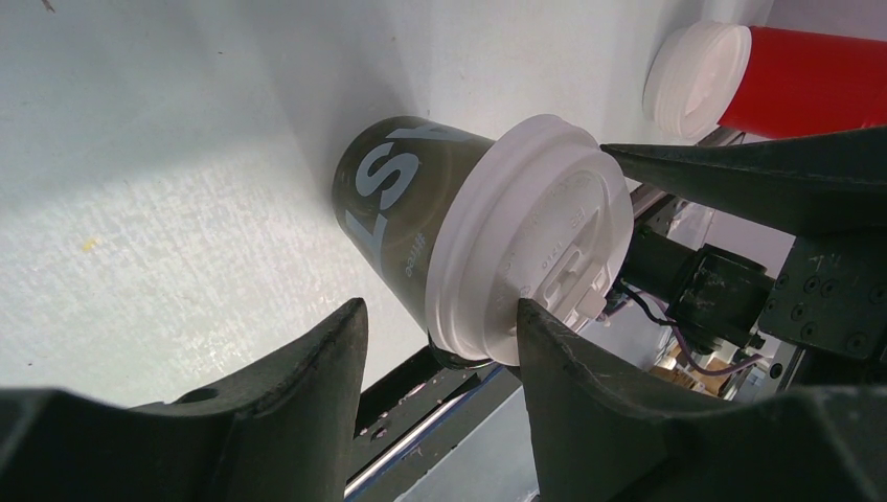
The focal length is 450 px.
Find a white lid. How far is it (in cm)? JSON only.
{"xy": [533, 235], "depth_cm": 13.6}
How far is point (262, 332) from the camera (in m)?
0.214
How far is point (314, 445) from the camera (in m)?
0.086
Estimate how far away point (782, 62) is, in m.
0.426
